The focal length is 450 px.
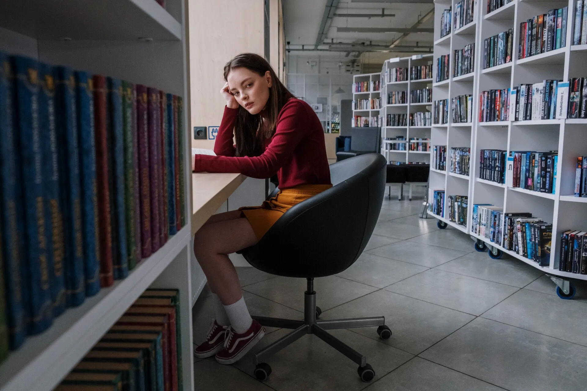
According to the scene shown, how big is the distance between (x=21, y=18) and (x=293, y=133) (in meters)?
1.01

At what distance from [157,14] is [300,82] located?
45.8ft

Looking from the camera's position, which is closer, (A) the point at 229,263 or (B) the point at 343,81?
(A) the point at 229,263

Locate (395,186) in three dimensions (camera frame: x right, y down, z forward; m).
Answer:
(1.35, -0.12, 5.86)

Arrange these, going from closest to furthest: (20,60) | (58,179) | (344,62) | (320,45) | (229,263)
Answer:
(20,60) → (58,179) → (229,263) → (320,45) → (344,62)

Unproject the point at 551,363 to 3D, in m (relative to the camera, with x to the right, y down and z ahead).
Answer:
(0.95, 0.61, 1.63)

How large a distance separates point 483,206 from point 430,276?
0.92 meters

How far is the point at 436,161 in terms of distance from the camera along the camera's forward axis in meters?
4.11

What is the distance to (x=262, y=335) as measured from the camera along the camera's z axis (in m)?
1.63

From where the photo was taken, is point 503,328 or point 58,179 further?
point 503,328

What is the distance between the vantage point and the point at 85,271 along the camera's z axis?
1.43 feet

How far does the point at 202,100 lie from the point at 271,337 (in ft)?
5.27

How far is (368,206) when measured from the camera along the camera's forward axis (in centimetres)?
143

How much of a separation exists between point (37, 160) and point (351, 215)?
1123 mm

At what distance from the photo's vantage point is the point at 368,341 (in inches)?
71.7

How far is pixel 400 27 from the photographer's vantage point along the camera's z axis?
1084cm

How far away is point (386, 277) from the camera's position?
2.65 m

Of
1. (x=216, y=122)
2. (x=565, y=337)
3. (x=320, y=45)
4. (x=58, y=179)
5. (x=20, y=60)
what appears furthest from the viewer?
(x=320, y=45)

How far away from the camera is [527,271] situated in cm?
274

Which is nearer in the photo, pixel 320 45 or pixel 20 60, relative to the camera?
pixel 20 60

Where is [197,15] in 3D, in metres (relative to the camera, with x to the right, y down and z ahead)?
(-0.60, -1.14, 2.80)

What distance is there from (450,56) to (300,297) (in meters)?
2.60

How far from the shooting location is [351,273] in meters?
2.71
